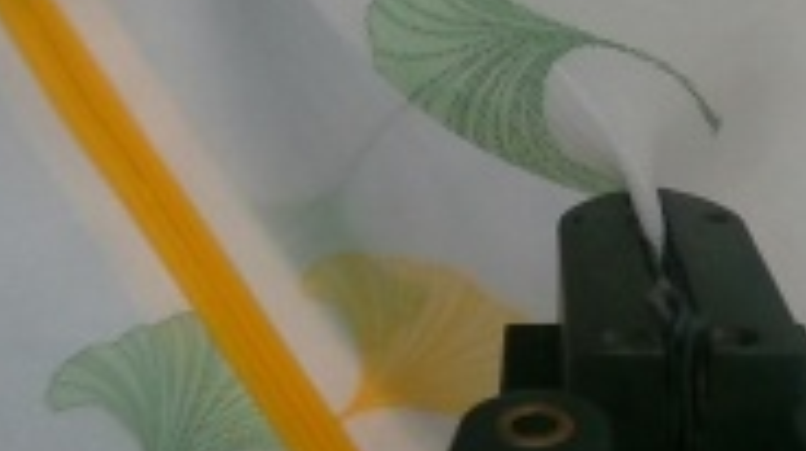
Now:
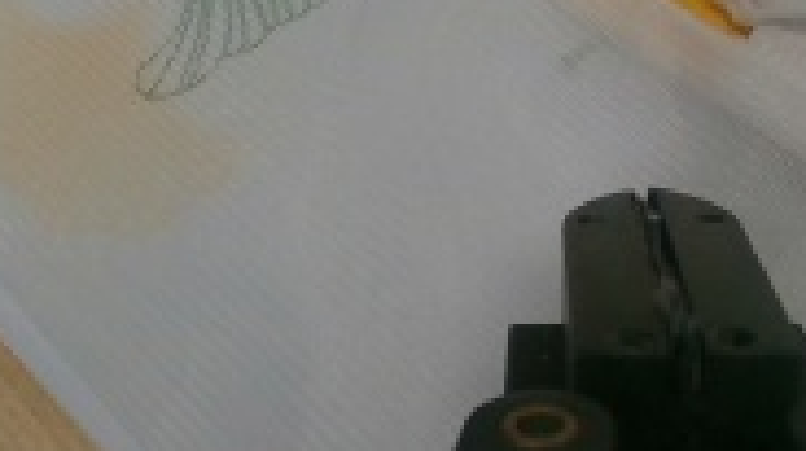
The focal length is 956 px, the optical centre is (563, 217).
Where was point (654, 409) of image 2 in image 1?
on the gripper
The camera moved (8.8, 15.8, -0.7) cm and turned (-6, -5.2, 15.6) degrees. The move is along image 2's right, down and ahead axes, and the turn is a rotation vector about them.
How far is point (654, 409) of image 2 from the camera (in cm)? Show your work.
Match in image 1: it moves with the camera, so can't triangulate
Depth by eye ≈ 7.1 cm
